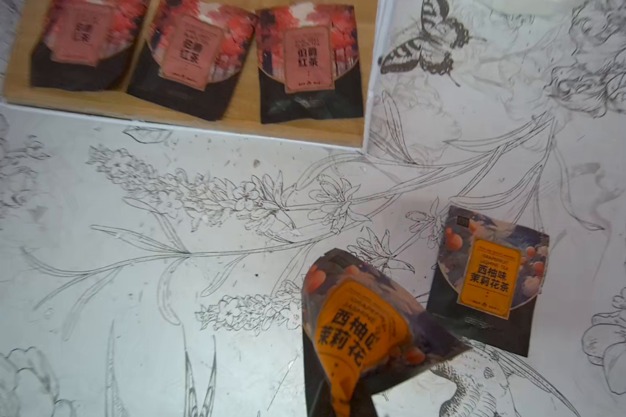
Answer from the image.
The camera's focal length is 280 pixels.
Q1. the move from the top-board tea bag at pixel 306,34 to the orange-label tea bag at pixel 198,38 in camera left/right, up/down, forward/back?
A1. Left by 9 cm, down by 0 cm, forward by 0 cm.

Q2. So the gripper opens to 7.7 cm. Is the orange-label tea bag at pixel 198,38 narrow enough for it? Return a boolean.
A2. True

